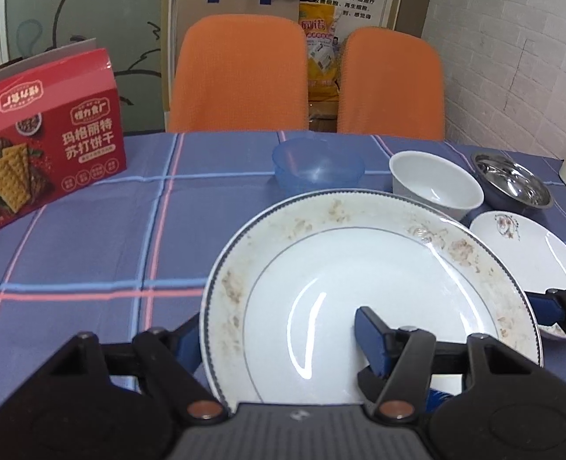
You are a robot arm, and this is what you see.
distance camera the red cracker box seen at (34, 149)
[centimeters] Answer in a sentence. The range from the camera to the red cracker box seen at (34, 149) is 26.6 cm.
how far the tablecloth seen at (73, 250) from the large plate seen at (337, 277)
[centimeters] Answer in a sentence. The tablecloth seen at (73, 250) and the large plate seen at (337, 277) are 24.7 cm apart.
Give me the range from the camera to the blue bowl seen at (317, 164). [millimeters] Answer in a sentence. Seen from the camera, the blue bowl seen at (317, 164) lies at a depth of 387 mm.
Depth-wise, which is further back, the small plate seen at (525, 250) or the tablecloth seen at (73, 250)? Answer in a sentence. In terms of distance to the camera, between the small plate seen at (525, 250) and the tablecloth seen at (73, 250) the larger belongs to the small plate.
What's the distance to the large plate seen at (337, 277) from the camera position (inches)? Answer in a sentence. The z-distance from the camera to the large plate seen at (337, 277) is 6.7 in.
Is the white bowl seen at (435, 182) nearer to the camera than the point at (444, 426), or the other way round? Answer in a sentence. In the depth comparison of the point at (444, 426) and the white bowl seen at (435, 182), the closer one is the point at (444, 426).
